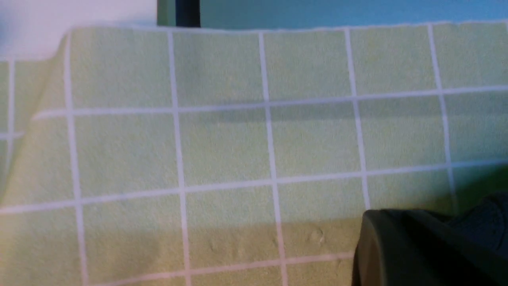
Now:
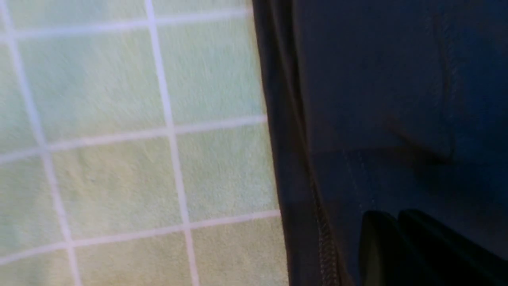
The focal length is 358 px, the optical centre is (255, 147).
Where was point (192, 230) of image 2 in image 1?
out of view
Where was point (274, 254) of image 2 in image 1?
out of view
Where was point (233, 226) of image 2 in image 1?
out of view
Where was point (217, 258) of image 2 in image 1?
out of view
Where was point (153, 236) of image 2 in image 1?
out of view
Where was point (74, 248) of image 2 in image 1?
out of view
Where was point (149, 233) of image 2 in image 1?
out of view
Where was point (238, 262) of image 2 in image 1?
out of view
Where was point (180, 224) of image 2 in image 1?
out of view
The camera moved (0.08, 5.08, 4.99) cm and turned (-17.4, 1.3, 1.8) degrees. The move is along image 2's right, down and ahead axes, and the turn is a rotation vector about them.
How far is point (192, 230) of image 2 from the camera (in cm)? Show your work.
Same point in image 1: out of view, so can't triangulate
Estimated depth ≈ 14.8 cm
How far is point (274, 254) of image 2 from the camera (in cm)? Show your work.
Same point in image 1: out of view, so can't triangulate
Estimated depth ≈ 15.3 cm
